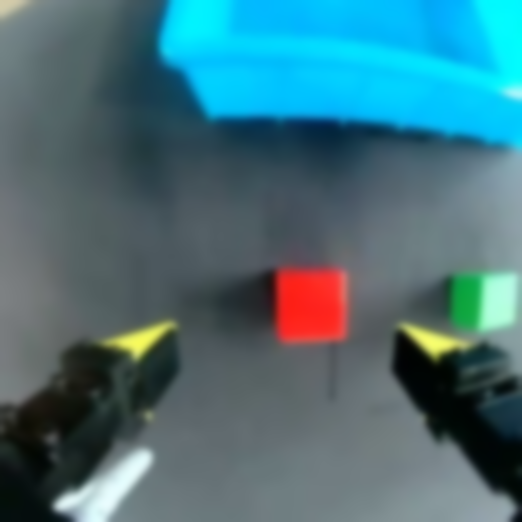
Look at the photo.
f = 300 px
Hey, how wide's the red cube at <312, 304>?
Around 3.0cm across.

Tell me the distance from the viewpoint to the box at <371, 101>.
12.6cm from the camera.

